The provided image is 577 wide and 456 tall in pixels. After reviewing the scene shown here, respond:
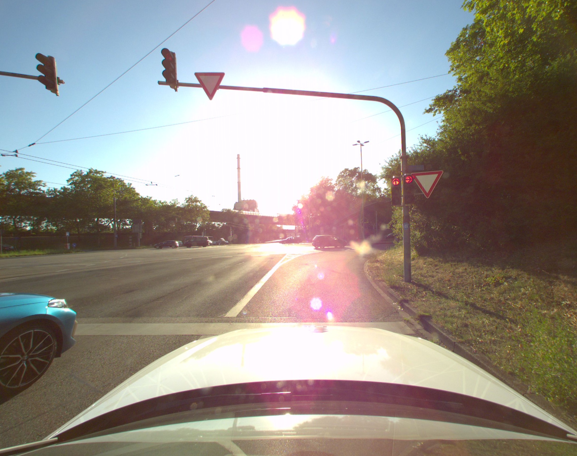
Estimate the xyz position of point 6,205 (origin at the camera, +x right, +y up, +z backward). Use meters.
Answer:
(-58.07, 4.48, -53.81)

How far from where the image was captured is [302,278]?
8.52 metres

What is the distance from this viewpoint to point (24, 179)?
176ft

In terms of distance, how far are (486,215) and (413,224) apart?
2.72 metres

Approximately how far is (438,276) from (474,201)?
3.07 meters

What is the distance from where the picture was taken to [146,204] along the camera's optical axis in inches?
2626

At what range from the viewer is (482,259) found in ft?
22.0

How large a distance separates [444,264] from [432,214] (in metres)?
2.28

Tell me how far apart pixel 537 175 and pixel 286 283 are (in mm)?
7733

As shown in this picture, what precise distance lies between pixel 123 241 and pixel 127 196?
18.8 metres

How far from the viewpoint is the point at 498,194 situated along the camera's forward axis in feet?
22.6

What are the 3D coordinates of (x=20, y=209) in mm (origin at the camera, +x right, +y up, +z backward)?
(-55520, 3619, -53927)

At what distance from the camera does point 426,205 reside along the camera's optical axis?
9474 mm

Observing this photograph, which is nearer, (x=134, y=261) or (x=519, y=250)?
(x=519, y=250)

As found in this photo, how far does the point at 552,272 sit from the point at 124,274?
45.6ft

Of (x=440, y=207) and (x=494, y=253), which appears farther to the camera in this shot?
(x=440, y=207)

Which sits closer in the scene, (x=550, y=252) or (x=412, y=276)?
(x=550, y=252)

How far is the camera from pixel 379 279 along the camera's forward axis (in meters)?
7.33

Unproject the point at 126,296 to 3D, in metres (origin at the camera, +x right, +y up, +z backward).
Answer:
(-4.24, -1.80, -6.57)

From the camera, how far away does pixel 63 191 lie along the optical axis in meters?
65.0

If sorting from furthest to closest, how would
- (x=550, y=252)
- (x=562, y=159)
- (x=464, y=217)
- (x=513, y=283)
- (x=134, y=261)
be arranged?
(x=134, y=261), (x=464, y=217), (x=562, y=159), (x=550, y=252), (x=513, y=283)

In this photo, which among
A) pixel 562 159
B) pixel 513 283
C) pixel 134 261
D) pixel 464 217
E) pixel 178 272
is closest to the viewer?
pixel 513 283

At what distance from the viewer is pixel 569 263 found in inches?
175
